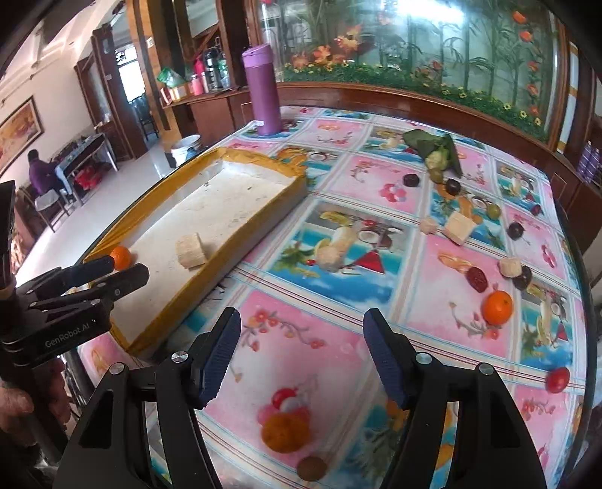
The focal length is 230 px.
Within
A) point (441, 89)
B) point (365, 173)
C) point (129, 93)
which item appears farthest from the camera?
point (129, 93)

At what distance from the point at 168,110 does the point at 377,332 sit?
2.33 m

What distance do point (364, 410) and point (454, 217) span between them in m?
0.22

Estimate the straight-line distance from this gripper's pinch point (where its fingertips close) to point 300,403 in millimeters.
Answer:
84

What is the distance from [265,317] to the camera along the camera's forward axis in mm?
204

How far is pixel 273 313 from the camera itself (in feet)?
0.68

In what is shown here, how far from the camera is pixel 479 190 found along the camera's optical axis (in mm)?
302

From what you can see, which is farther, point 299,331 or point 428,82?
point 428,82

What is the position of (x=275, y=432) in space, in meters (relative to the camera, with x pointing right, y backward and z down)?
(-0.016, -0.117, 0.119)

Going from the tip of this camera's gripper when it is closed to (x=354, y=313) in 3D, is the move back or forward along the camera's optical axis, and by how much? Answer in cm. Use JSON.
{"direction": "forward", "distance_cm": 6.9}

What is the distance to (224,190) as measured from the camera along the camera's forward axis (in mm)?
342

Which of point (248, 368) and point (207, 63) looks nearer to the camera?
point (248, 368)

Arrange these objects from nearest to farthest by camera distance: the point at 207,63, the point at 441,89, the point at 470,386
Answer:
the point at 470,386 < the point at 441,89 < the point at 207,63

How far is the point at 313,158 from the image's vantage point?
389 millimetres

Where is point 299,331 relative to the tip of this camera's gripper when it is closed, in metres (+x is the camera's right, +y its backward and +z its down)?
(-0.001, -0.064, 0.033)

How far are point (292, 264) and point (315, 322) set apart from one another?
69 mm

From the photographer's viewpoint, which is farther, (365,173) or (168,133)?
(168,133)

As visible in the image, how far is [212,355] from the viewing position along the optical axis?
78 mm

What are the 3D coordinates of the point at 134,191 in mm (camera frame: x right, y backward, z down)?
(-1848, -2062, -674)

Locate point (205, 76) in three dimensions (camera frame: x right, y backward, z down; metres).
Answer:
(-0.716, -1.295, -1.343)

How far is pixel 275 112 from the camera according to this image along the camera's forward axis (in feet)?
1.50

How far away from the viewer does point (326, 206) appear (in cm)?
29.5

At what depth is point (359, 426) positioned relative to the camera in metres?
0.13

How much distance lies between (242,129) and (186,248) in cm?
41.7

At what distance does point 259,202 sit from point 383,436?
0.30m

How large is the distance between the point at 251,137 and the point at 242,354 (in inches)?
18.73

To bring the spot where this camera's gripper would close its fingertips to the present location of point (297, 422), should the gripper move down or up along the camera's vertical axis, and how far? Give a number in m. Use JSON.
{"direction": "down", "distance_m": 0.079}
